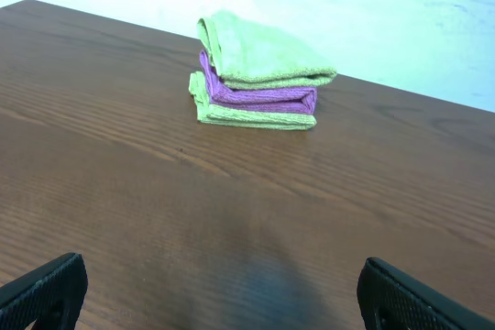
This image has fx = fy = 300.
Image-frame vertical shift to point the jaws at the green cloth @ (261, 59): up
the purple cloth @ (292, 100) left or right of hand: right
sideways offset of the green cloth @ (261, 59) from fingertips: 4.9 centimeters to the right
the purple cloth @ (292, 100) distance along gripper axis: 30.7 centimeters
